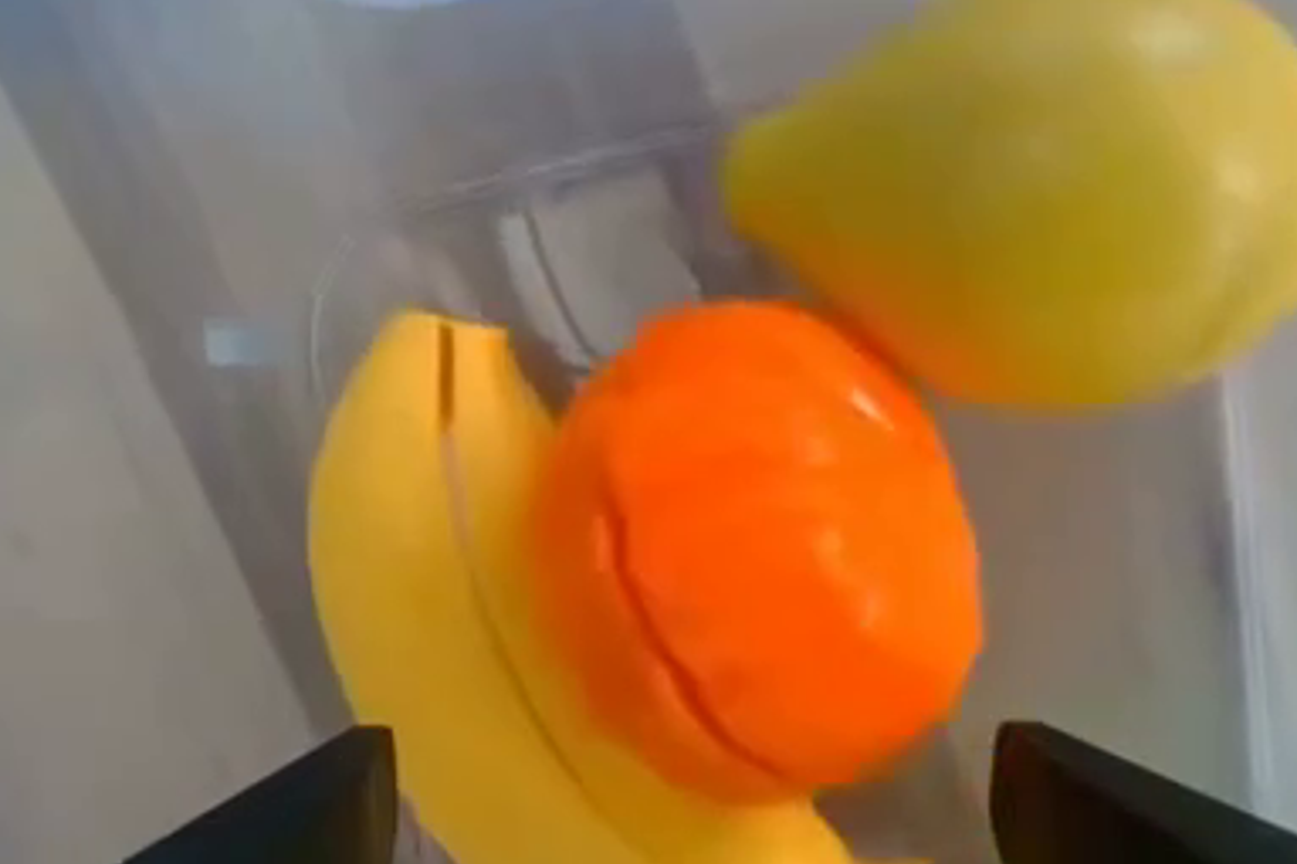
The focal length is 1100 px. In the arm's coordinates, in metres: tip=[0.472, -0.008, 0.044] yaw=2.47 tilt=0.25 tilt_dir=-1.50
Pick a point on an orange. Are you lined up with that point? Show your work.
Orange: pixel (753, 533)
Spot straight below the gripper: (709, 761)
Error right in the image ≈ 0.003 m
Error up in the image ≈ 0.023 m
Image right, in the arm's axes = (cos(yaw), sin(yaw)) = (cos(2.47), sin(2.47)) = (-0.783, 0.622)
Image up, in the arm's axes = (-sin(yaw), cos(yaw)) = (-0.622, -0.783)
Move = error right × image right + error up × image up = 0.003 × (-0.783, 0.622) + 0.023 × (-0.622, -0.783) = (-0.017, -0.016) m
Goal = tip + move = (0.472, -0.008) + (-0.017, -0.016) = (0.455, -0.024) m
Length of the move = √((-0.017)² + (-0.016)²) = 0.023 m
Lined up (within 0.02 m)? 0.023 ≥ 0.02, so no
